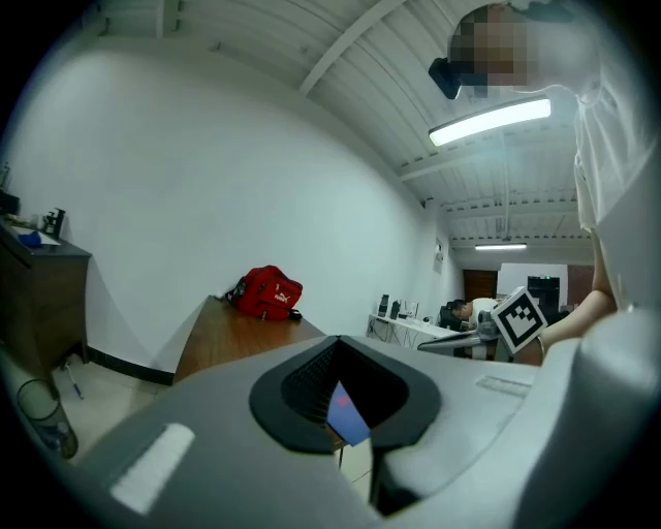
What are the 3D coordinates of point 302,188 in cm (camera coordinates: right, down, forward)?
(-24.6, -58.7, 113.9)

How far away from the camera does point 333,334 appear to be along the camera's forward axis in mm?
1352

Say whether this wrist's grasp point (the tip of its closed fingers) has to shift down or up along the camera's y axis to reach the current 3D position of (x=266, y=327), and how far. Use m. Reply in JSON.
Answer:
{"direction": "down", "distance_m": 0.239}

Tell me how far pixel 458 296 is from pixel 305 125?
18.899ft

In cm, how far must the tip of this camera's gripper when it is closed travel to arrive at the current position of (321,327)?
127.4

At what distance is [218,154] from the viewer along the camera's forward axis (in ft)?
2.50

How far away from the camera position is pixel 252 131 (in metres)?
0.87

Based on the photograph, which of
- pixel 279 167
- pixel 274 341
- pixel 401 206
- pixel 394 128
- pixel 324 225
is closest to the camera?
pixel 274 341

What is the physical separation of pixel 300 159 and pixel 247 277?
3.255ft

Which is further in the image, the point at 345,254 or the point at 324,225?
the point at 345,254

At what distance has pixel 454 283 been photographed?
3.83 m

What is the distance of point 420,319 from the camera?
6.824ft

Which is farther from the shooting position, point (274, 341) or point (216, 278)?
point (216, 278)

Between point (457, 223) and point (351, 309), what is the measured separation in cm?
321.7

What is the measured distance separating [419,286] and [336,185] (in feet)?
6.29

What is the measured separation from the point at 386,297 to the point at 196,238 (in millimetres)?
1681

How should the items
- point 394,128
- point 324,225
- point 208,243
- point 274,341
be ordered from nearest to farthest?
point 274,341
point 208,243
point 324,225
point 394,128

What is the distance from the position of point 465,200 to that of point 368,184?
2.03m

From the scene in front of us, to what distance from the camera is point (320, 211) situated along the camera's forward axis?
49.10 inches

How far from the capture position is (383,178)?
1761 millimetres

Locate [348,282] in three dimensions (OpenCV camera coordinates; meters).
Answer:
(0.142, 0.181, 1.447)

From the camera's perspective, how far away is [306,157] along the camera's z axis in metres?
1.14

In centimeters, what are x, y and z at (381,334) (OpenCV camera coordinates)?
(54.0, 79.8, 162.0)

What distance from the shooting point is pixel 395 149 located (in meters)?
1.69

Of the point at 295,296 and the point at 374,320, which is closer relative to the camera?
the point at 295,296

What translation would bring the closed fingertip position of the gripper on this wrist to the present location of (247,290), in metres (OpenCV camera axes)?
(-0.477, 0.097, 0.670)

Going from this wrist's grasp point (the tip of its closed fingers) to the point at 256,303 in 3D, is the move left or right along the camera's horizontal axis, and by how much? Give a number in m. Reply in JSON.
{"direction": "left", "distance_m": 0.406}
